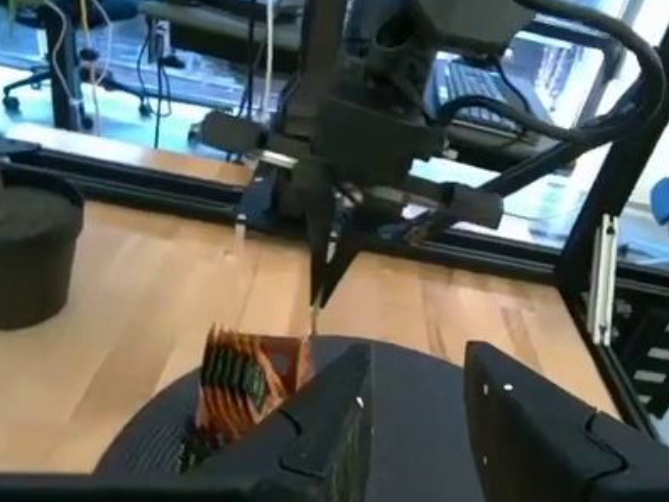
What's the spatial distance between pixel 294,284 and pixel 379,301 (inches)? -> 3.7 inches.
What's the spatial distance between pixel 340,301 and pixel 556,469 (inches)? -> 20.5 inches.
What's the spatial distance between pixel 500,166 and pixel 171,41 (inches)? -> 24.6 inches.
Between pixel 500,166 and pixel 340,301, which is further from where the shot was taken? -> Pixel 500,166.
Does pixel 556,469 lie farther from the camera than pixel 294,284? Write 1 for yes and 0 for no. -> 0
